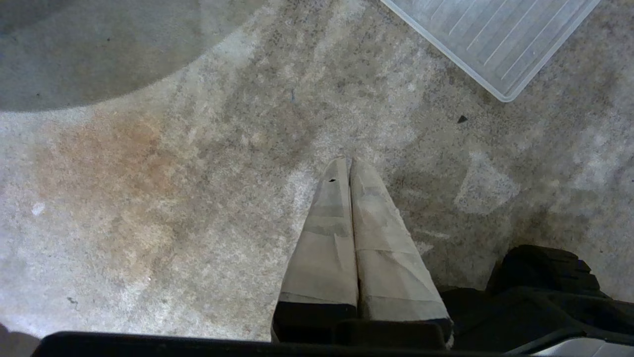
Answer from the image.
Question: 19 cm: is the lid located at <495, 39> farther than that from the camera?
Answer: Yes

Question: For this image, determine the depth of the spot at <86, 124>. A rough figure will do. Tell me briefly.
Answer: That's 49 cm.

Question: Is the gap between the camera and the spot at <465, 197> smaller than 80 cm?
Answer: Yes

